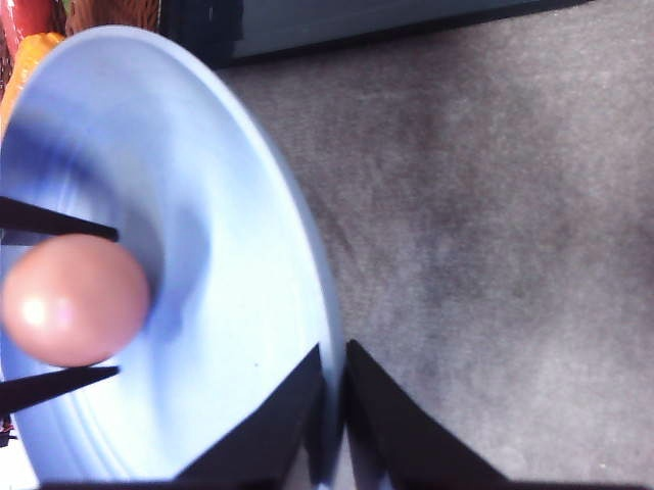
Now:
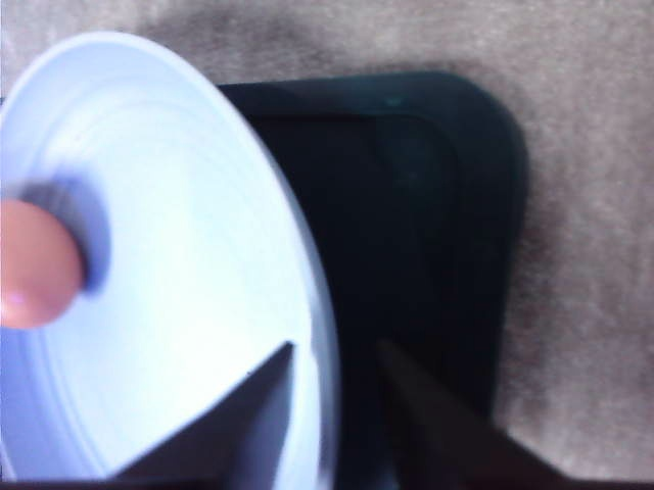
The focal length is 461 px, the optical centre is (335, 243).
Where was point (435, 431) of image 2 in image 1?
on the gripper
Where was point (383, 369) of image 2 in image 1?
on the gripper
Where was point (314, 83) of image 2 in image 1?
out of view
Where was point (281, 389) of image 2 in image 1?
on the gripper
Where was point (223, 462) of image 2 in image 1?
on the gripper
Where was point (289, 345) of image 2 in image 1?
on the gripper
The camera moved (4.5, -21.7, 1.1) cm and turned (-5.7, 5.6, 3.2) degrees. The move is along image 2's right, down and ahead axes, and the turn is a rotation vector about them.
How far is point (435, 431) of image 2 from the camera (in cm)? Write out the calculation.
Same point in image 1: it moves with the camera, so can't triangulate
Depth by eye ≈ 7.8 cm
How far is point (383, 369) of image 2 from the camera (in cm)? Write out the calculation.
Same point in image 1: it moves with the camera, so can't triangulate
Depth by eye ≈ 10.7 cm
